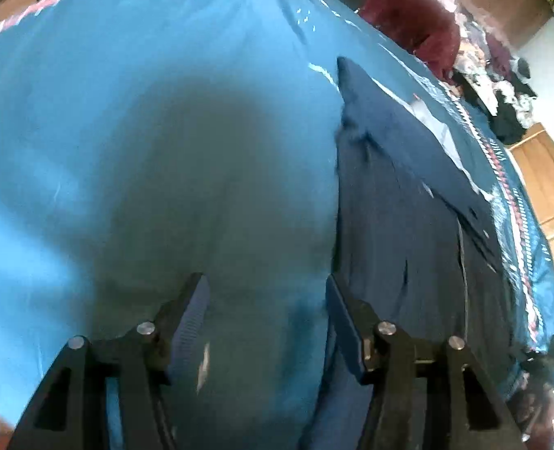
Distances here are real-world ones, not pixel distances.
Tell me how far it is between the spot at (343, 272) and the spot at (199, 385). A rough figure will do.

My estimate is 4 in.

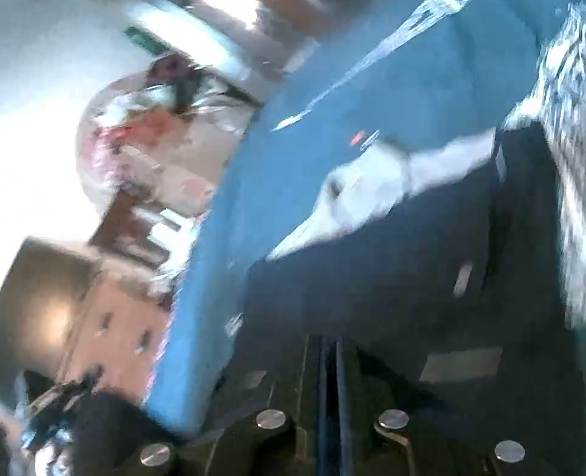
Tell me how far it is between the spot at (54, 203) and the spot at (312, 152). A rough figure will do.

My estimate is 68 in.

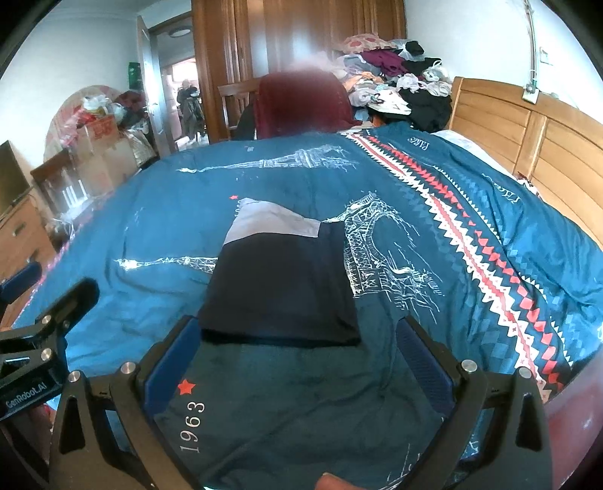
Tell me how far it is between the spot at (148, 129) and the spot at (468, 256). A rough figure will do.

My estimate is 103 in.

